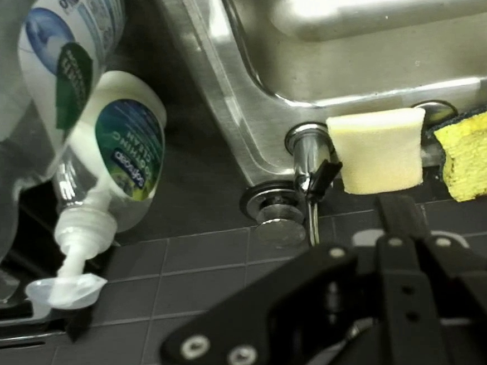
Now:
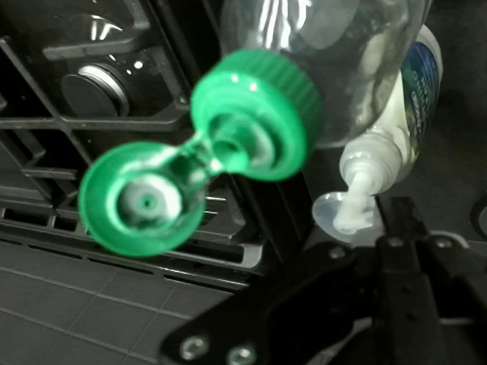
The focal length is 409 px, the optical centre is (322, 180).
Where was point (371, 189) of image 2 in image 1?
[87, 256]
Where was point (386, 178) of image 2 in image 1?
[99, 242]
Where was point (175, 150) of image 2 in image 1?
out of view
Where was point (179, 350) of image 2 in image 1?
on the gripper
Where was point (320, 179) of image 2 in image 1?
hidden
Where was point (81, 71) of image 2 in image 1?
out of view
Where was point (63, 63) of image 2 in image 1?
out of view
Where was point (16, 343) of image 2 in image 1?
out of view
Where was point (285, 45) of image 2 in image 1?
out of view
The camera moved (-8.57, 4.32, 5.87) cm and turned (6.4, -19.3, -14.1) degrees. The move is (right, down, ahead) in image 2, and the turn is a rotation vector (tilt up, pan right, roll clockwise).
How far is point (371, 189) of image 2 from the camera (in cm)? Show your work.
Match in image 1: (87, 256)
Lens distortion: small
Without the rotation = (87, 256) rotated by (-6.4, 19.3, 14.1) degrees = (227, 254)
Shift in x = 227 − 371 = -144 px
Pixels from centre = 227 − 322 = -95 px
Depth = (focal length × move right − pixels from centre × move ahead) / shift = (409 × (-8.57) − (-95) × 5.87) / (-144) = (-3505.13 − (-557.65)) / (-144) = -2947.48 / (-144) = 20.5 cm
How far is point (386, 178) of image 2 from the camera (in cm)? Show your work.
Match in image 1: (99, 242)
Lens distortion: small
Without the rotation = (99, 242) rotated by (-6.4, 19.3, 14.1) degrees = (239, 244)
Shift in x = 239 − 386 = -147 px
Pixels from centre = 239 − 322 = -83 px
Depth = (focal length × move right − pixels from centre × move ahead) / shift = (409 × (-8.57) − (-83) × 5.87) / (-147) = (-3505.13 − (-487.21)) / (-147) = -3017.92 / (-147) = 20.5 cm
